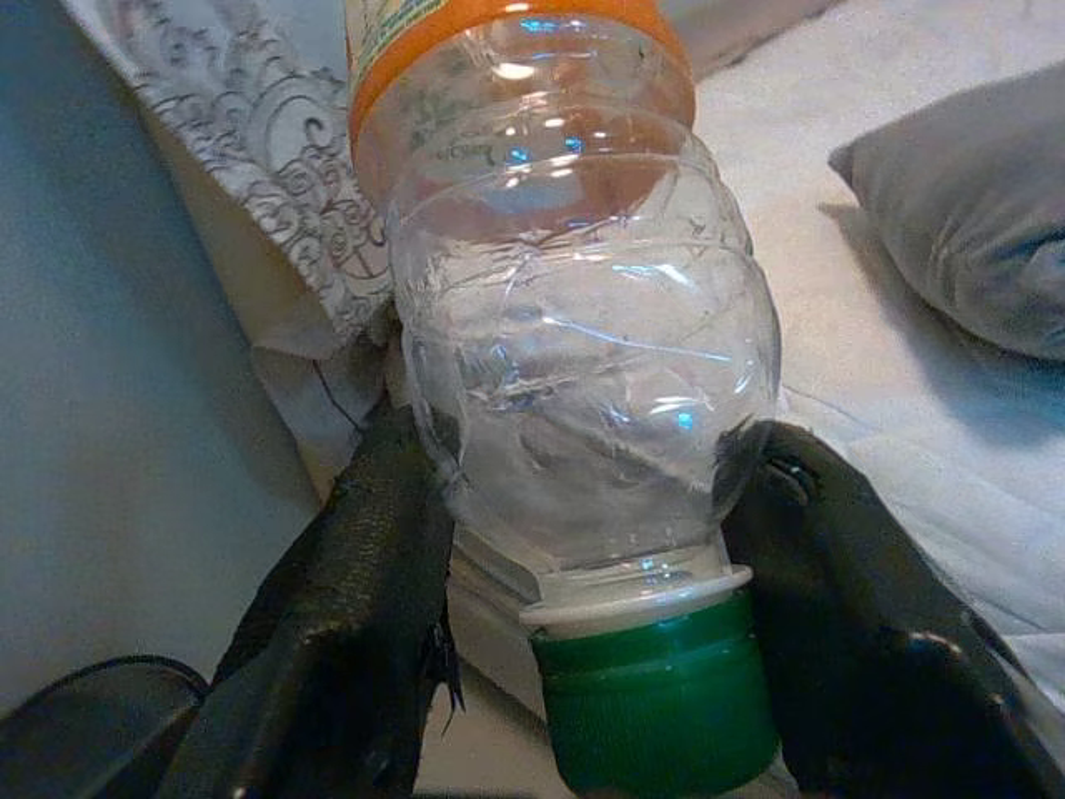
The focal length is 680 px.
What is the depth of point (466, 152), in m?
0.083
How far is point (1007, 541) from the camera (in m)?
0.339
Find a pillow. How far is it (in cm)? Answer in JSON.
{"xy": [959, 182], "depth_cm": 36.4}
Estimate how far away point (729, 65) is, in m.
0.846
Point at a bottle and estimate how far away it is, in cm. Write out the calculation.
Position in the image: (586, 307)
Edge pixels: (418, 424), (777, 337)
Apparent size = √((777 - 418)² + (424 - 337)²) = 369 px
Physical size ≈ 4.4 cm
Depth = focal length × physical size / apparent size = 680 × 4.4 / 369 = 8.1 cm
